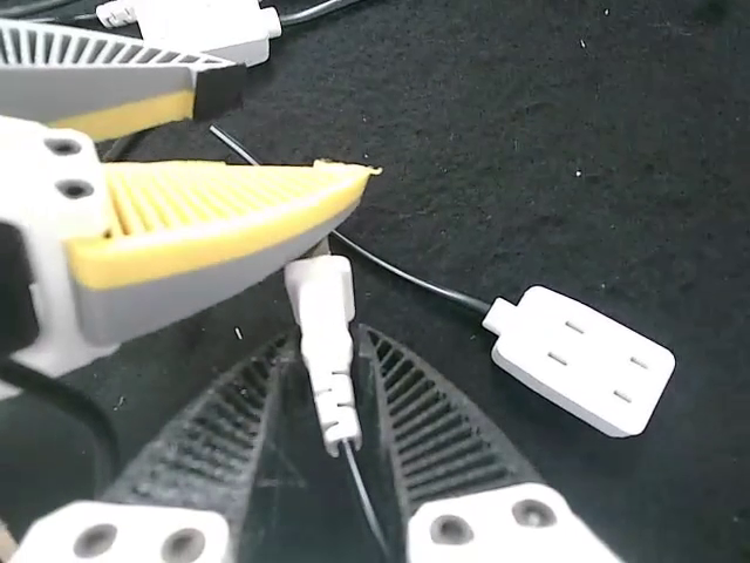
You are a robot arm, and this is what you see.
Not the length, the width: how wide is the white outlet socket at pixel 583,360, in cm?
3.1 cm

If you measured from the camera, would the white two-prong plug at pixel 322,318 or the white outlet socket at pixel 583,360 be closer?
the white two-prong plug

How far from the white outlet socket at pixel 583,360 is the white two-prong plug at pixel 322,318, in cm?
8.9 cm

